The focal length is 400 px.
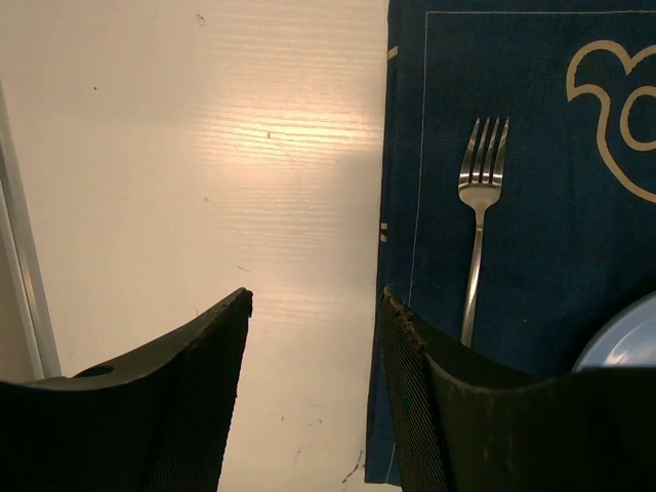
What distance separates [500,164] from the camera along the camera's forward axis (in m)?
0.252

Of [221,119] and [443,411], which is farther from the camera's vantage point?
[221,119]

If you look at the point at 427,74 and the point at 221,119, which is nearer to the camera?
the point at 427,74

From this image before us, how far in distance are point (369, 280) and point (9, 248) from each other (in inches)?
11.62

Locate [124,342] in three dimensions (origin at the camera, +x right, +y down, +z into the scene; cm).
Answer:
(-17.1, 7.8, 33.6)

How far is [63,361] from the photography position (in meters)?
0.352

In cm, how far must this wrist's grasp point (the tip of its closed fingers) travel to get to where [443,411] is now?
8.6

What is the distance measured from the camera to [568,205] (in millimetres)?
252

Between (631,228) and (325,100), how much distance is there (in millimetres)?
209

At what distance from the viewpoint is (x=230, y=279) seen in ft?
0.998

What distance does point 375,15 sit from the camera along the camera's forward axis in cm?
24.0

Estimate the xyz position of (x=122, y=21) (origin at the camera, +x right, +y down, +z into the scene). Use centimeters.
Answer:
(-13.5, -15.1, 26.2)

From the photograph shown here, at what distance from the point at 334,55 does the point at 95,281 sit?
25.2cm

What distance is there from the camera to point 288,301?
30.3cm

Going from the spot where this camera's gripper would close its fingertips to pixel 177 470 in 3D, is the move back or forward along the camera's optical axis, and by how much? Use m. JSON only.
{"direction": "back", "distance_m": 0.067}

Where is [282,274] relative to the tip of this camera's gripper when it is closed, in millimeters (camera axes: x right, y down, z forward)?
(-27, 1, 147)

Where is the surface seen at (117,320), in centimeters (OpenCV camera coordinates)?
(-17.4, 5.8, 33.0)

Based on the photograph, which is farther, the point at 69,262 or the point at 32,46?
the point at 69,262

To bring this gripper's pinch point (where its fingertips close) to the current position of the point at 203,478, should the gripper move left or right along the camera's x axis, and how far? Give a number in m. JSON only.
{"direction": "left", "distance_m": 0.025}

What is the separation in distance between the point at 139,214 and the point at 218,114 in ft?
0.322

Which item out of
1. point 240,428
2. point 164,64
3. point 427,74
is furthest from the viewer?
point 240,428

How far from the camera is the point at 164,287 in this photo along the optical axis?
315 mm

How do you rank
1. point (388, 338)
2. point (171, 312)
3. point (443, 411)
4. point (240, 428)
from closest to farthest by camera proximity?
point (443, 411) < point (388, 338) < point (171, 312) < point (240, 428)

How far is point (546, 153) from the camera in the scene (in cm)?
24.6

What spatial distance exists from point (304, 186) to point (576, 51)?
0.180 m

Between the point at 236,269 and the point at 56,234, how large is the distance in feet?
0.489

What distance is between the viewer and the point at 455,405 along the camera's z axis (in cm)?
6.0
